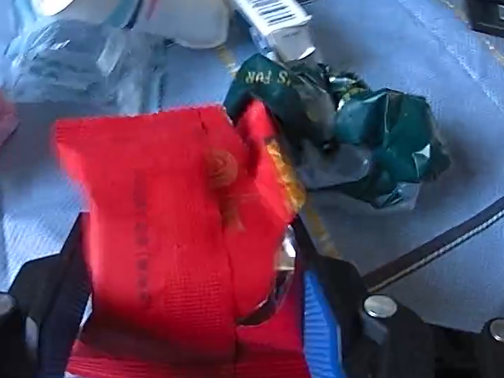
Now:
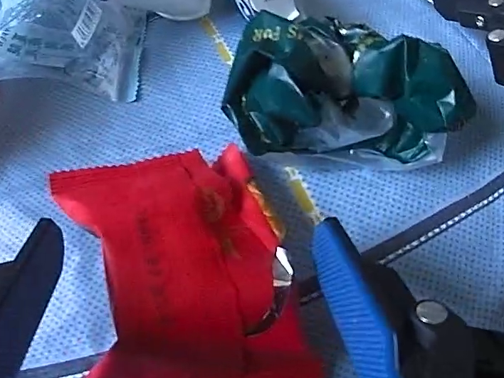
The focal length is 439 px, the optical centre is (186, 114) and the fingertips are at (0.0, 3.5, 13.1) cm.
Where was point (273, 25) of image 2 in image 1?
[265, 69]
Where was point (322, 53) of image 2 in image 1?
[309, 98]
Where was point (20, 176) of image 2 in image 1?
[46, 196]
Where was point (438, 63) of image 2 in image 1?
[417, 116]
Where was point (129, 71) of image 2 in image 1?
[149, 97]
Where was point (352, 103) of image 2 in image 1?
[333, 148]
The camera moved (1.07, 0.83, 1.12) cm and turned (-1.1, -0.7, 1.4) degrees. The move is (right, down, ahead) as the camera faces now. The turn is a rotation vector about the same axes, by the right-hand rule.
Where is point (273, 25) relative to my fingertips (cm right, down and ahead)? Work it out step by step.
In image 1: (265, 69)
Lens distortion: small
With the camera's turn undone = (265, 69) rotated by (1.1, 0.7, -1.4) degrees = (269, 58)
Disparity in y = 58 - 25 = 33 px
Pixels from centre = 58 - 114 = -56 px
Depth = (focal length × move down - pixels from centre × move ahead) / disparity = (439 × 0.83 - (-56) × 1.12) / 33 = (364.37 - (-62.72)) / 33 = 427.09 / 33 = 12.9 cm
Right of the camera = (x - centre x) × depth / focal length = (273 - 186) × 12.9 / 439 = 2.6 cm
Down from the camera = (y - centre y) × depth / focal length = (25 - 114) × 12.9 / 439 = -2.6 cm
From the fingertips = (right, down, depth) - fingertips = (2.6, -2.6, 12.9) - (0.0, 3.5, 13.1) = (2.6, -6.1, -0.2) cm
Between the fingers? no
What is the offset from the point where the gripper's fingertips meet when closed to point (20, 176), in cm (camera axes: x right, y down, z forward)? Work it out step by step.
In image 1: (46, 196)
Lens distortion: significant, but it mostly cancels in the depth
With the camera's turn undone = (46, 196) rotated by (1.1, 0.7, -1.4) degrees = (54, 190)
Disparity in x = 54 - 20 = 34 px
Pixels from centre = 54 - 186 = -132 px
Depth = (focal length × move right - pixels from centre × move ahead) / disparity = (439 × 1.07 - (-132) × 1.12) / 34 = (469.73 - (-147.84)) / 34 = 617.57 / 34 = 18.2 cm
Right of the camera ≈ -7.3 cm
Down from the camera ≈ 2.8 cm
From the fingertips = (right, down, depth) - fingertips = (-7.3, 2.8, 18.2) - (0.0, 3.5, 13.1) = (-7.3, -0.7, 5.1) cm
Between the fingers? no
